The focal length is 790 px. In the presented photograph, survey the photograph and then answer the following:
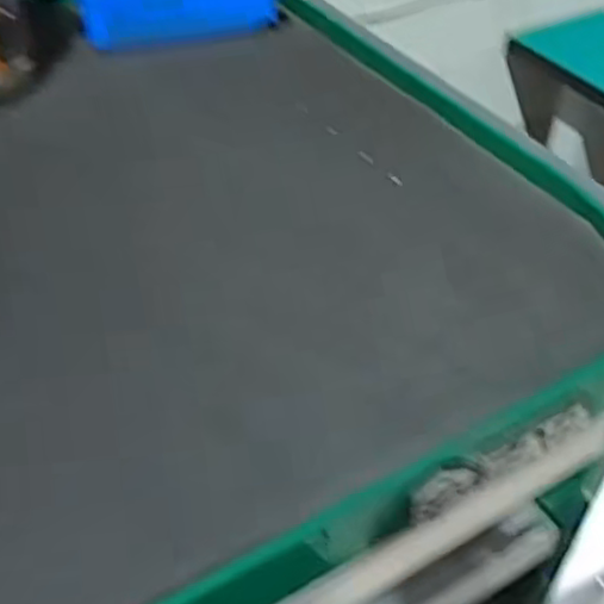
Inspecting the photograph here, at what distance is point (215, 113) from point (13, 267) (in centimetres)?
16.2

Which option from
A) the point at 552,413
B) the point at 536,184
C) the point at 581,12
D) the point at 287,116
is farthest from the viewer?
the point at 581,12

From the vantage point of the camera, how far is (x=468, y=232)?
399mm

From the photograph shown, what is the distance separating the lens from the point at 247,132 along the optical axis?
464mm

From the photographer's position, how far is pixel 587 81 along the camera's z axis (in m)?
0.81

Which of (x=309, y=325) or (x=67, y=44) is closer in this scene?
(x=309, y=325)

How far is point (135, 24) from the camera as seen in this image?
1.745 feet

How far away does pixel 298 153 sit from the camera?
45.1 cm

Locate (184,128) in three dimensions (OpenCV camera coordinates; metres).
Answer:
(-0.070, -0.104, 0.467)

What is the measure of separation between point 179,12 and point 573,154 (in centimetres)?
52.8

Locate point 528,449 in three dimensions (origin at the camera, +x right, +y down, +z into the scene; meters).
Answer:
(0.098, 0.064, 0.338)

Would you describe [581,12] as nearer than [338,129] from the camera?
No

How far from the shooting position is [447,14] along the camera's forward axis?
0.83 m

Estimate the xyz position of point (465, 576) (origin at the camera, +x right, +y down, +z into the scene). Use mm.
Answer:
(92, 155, 447)

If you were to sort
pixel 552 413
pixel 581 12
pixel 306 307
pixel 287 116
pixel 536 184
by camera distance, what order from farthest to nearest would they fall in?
pixel 581 12 → pixel 287 116 → pixel 536 184 → pixel 306 307 → pixel 552 413

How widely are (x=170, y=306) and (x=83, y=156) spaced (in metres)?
0.13

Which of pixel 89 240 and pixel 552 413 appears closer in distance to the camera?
pixel 552 413

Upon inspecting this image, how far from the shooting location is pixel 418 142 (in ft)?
1.50

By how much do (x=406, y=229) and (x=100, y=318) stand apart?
0.522 ft

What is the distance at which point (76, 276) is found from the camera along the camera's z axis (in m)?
0.38

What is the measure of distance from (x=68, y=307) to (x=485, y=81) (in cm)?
67.0

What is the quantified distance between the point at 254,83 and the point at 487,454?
29.2 centimetres

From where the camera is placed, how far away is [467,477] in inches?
12.65
